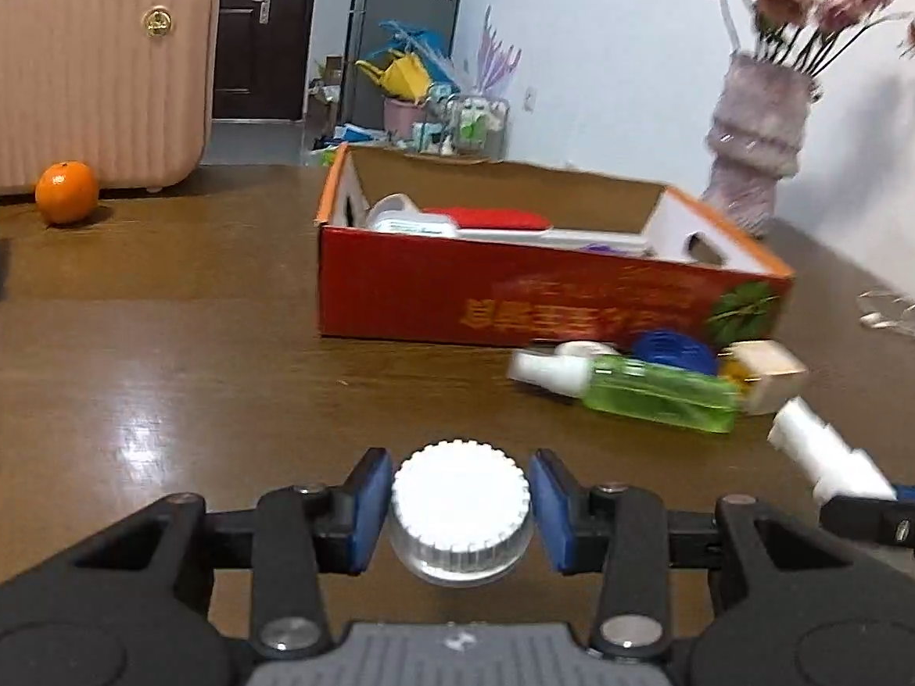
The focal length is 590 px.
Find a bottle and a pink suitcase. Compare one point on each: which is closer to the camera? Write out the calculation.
Bottle: at (615, 384), depth ≈ 31.5 cm
Pink suitcase: at (85, 56), depth ≈ 43.7 cm
Comparison: 31.5 < 43.7
Closer: bottle
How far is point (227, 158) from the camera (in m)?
3.484
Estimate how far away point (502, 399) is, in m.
0.326
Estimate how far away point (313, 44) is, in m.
4.340
